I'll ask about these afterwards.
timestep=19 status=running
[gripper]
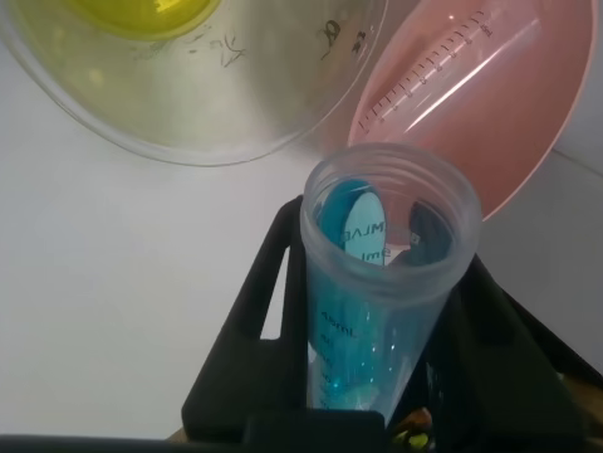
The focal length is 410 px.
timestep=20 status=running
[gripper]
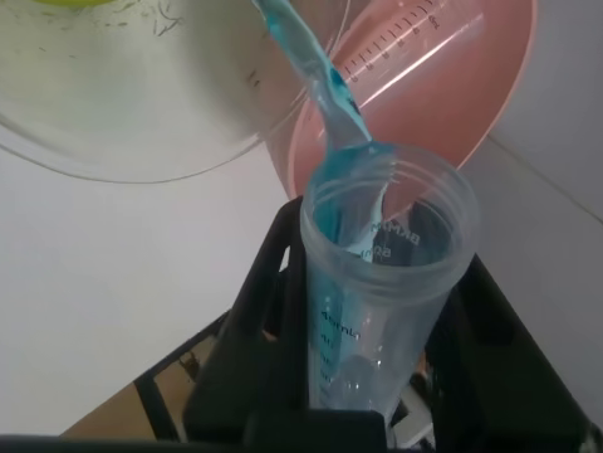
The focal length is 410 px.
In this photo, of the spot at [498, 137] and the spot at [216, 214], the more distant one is the spot at [498, 137].
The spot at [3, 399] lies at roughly 29.0 centimeters from the camera.
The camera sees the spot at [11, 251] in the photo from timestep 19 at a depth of 20.4 centimeters.
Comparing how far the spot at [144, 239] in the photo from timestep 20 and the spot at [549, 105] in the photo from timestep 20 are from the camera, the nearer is the spot at [144, 239] in the photo from timestep 20.
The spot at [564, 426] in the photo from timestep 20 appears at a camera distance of 6.0 centimeters.
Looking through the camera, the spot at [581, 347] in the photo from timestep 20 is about 41.4 centimeters away.
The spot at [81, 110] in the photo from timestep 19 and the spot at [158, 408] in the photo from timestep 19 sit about 25.2 centimeters from each other.
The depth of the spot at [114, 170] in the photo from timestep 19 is 20.4 centimeters.
